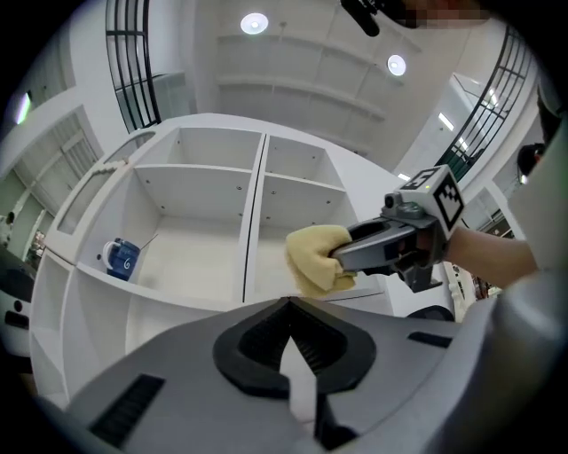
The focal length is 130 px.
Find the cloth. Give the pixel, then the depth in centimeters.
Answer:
<319, 257>, 14.0 cm
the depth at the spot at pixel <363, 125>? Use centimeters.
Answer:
The range from the camera to the spot at pixel <363, 125> is 289.4 cm.
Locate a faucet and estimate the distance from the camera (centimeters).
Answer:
I don't see a faucet.
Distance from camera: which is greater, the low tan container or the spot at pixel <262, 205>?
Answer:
I don't see the low tan container anywhere in the frame.
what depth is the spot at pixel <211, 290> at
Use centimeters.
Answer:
The spot at pixel <211, 290> has a depth from the camera of 36.1 cm.
